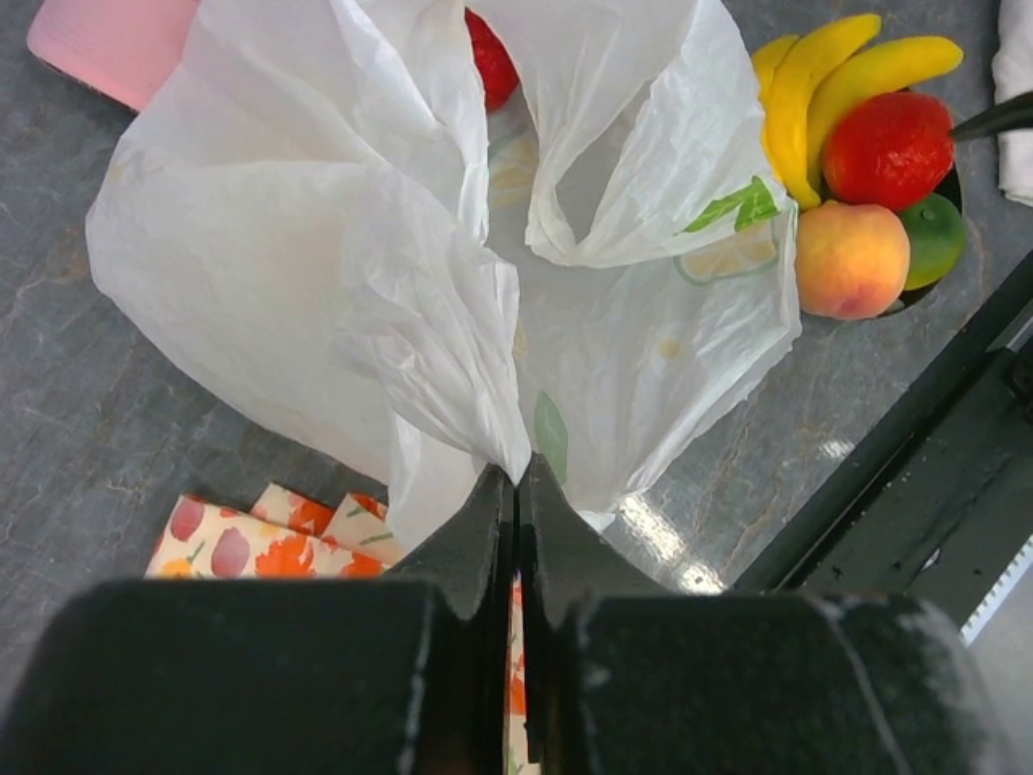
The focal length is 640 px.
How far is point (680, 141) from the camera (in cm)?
29.4
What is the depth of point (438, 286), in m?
0.149
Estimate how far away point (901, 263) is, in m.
0.400
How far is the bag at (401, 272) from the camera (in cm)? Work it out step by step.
Physical span ≈ 35.3 cm
Edge pixels: (92, 272), (791, 272)
Apparent span = 791 - 92 = 699 px
Distance from the camera = focal length * physical span / apparent span = 640 * 35.3 / 699 = 32.3 cm
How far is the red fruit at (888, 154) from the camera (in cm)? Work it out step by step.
Physical span ≈ 7.0 cm
Edge pixels: (888, 94), (888, 207)
Apparent span = 207 - 94 = 113 px
Distance from the camera = focal length * physical span / apparent span = 640 * 7.0 / 113 = 39.6 cm
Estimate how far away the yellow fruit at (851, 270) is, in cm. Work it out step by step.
Physical span ≈ 7.2 cm
Edge pixels: (849, 319), (856, 206)
Apparent span = sqrt((856 - 849)^2 + (319 - 206)^2) = 113 px
Distance from the camera = focal length * physical span / apparent span = 640 * 7.2 / 113 = 40.8 cm
